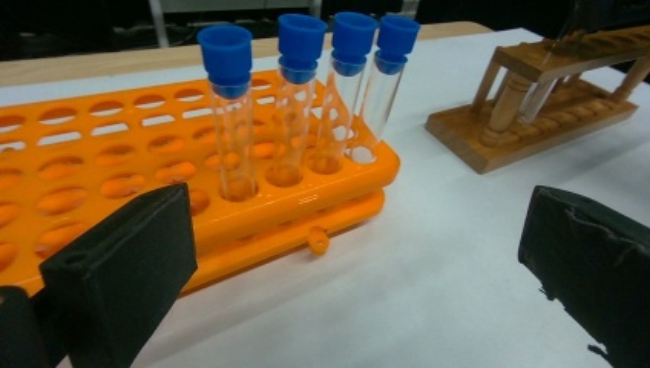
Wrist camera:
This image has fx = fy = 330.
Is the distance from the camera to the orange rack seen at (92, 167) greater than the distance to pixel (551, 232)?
Yes.

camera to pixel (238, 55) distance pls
102 mm.

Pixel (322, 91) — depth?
227 mm.

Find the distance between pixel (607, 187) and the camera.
265 mm.

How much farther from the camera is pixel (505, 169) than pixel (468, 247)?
63 mm.

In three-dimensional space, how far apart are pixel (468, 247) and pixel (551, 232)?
138 mm.

